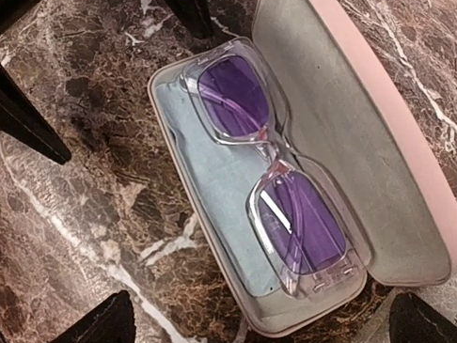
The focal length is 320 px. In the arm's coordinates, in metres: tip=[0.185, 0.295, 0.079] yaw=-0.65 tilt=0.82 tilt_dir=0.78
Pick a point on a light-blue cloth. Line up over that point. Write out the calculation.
Light-blue cloth: pixel (225, 172)
Where the gripper would land: (245, 298)
Gap right in the image ≈ -0.012 m
Gap up in the image ≈ 0.067 m
Image right, in the arm's axes = (cos(yaw), sin(yaw)) = (cos(-0.65), sin(-0.65)) = (0.796, -0.605)
Image up, in the arm's axes = (-sin(yaw), cos(yaw)) = (0.605, 0.796)
Move = gap right × image right + gap up × image up = -0.012 × (0.796, -0.605) + 0.067 × (0.605, 0.796) = (0.031, 0.061) m
Target = tip + move = (0.185, 0.295) + (0.031, 0.061) = (0.216, 0.356) m
Distance to move = √(0.031² + 0.061²) = 0.068 m
Lined up before moving (within 0.02 m)? 0.068 ≥ 0.02, so no
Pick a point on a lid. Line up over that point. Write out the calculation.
Lid: pixel (352, 122)
Where the gripper would land: (245, 298)
Gap right in the image ≈ 0.044 m
Gap up in the image ≈ 0.079 m
Image right, in the arm's axes = (cos(yaw), sin(yaw)) = (cos(-0.65), sin(-0.65)) = (0.796, -0.605)
Image up, in the arm's axes = (-sin(yaw), cos(yaw)) = (0.605, 0.796)
Move = gap right × image right + gap up × image up = 0.044 × (0.796, -0.605) + 0.079 × (0.605, 0.796) = (0.083, 0.036) m
Target = tip + move = (0.185, 0.295) + (0.083, 0.036) = (0.268, 0.331) m
Distance to move = √(0.083² + 0.036²) = 0.090 m
Lined up before moving (within 0.02 m)? 0.090 ≥ 0.02, so no
